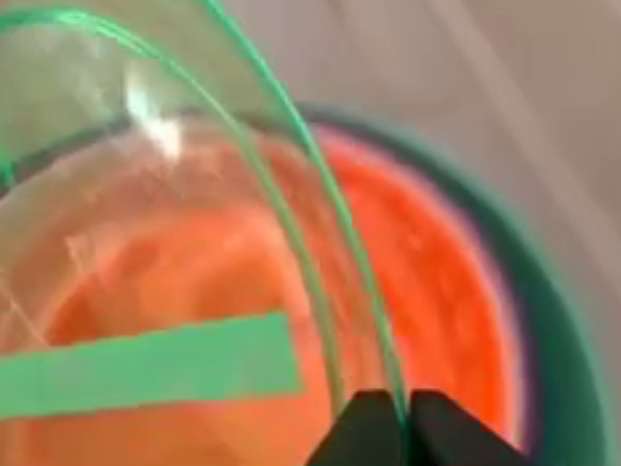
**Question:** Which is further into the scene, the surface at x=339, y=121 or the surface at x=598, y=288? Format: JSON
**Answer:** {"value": "surface at x=339, y=121"}

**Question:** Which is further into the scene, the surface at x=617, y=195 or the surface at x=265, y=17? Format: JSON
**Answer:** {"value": "surface at x=265, y=17"}

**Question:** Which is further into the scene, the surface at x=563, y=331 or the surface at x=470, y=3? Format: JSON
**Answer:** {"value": "surface at x=470, y=3"}

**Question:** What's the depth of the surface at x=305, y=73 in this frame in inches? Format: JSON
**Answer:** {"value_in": 14.3}

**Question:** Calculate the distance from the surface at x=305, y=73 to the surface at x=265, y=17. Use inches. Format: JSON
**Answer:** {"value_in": 1.6}

